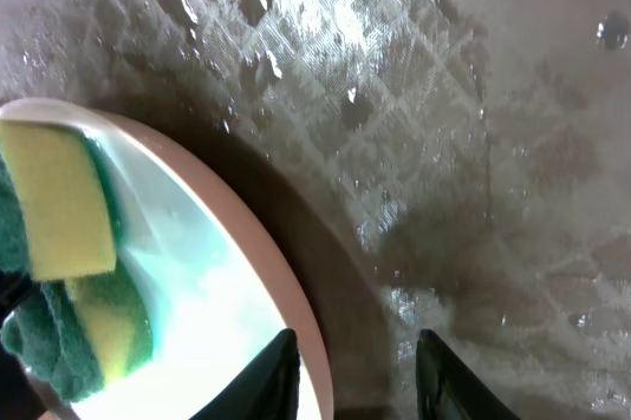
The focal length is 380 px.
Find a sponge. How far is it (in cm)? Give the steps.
Position in the image: (43, 149)
Edge pixels: (30, 124), (59, 278)
Size in the image = sqrt((59 - 30)^2 + (278 - 124)^2) = 157 px
Real size ≈ 5.3 cm
Depth = focal length * real size / size in the image = 380 * 5.3 / 157 = 12.8 cm
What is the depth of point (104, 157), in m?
0.14
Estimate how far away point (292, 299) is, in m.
0.11
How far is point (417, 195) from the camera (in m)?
0.09
